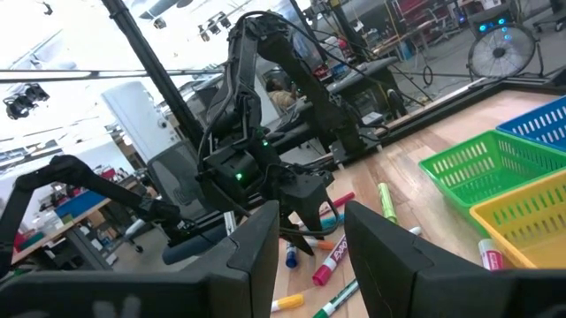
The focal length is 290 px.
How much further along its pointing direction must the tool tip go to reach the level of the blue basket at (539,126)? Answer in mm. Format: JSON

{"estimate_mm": 289}

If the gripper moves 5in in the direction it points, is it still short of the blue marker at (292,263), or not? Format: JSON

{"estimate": true}

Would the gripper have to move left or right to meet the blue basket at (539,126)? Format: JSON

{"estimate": "right"}

